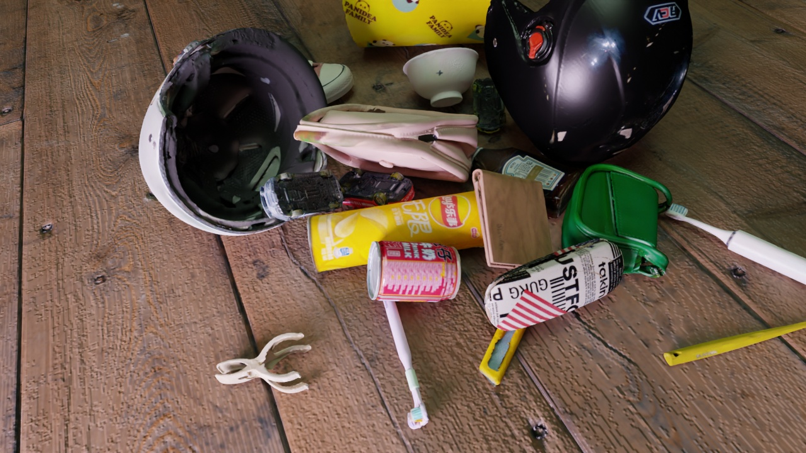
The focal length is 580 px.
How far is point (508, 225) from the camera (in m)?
0.66
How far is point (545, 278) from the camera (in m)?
0.58
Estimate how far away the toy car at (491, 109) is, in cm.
88.1
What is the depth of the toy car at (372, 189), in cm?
76.1
